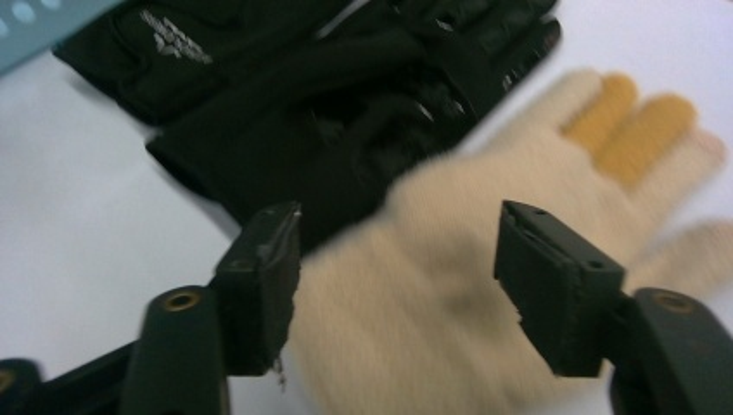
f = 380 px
[request] Of the two, pixel <453, 395> and pixel <343, 68>, which one is farther back?
[reply] Pixel <343, 68>
[request] Work out whether pixel <490, 355> or pixel <410, 248> is the more distant one.
[reply] Pixel <410, 248>
[request] Can you measure pixel <114, 381> to pixel <453, 395> in mm? Roughly is fine. Write numbers in words.
[reply] Ninety-two millimetres
